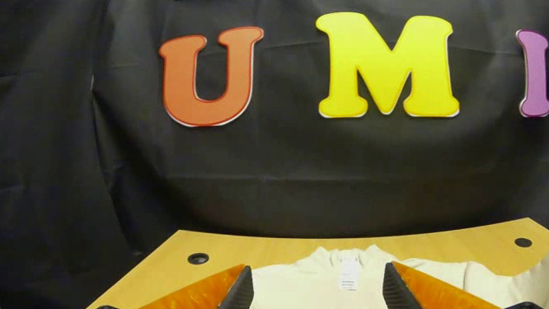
From the camera, point (213, 156) is more distant than point (431, 43) by 0.191 m.
The 3D distance between point (167, 127) and point (148, 216) comes to 0.341 m.
The depth of point (414, 21) is 0.491 m.
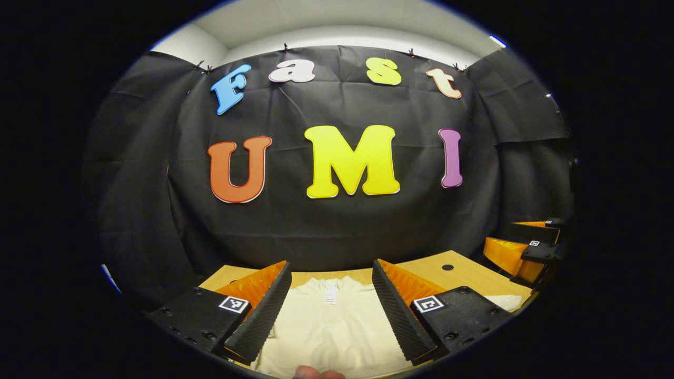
The 3D distance between point (245, 236) and point (388, 189) comes to 0.597 m.
The depth of point (409, 215) is 0.605 m.
